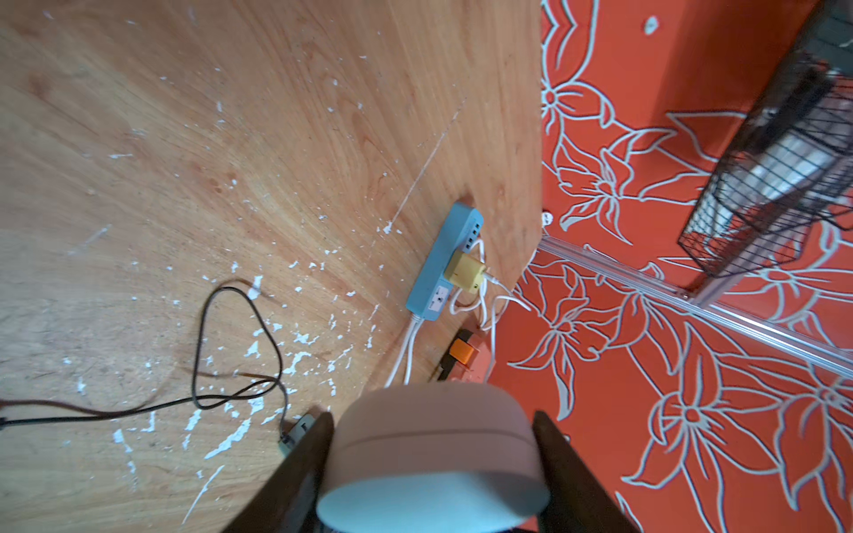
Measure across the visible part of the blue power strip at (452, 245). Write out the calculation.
Actual size ≈ 15.5 cm
Opposite edges: (419, 316), (471, 207)
Size in the image = sqrt((471 - 419)^2 + (316 - 207)^2) = 121 px
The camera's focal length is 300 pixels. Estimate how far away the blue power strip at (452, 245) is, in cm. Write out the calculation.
Depth = focal length * actual size / size in the image = 300 * 15.5 / 121 = 38.4 cm
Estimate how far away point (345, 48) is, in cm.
22.0
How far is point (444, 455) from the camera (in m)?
0.07
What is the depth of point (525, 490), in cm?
7.1
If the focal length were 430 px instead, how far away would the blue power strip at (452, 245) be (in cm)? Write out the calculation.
Depth = focal length * actual size / size in the image = 430 * 15.5 / 121 = 55.1 cm
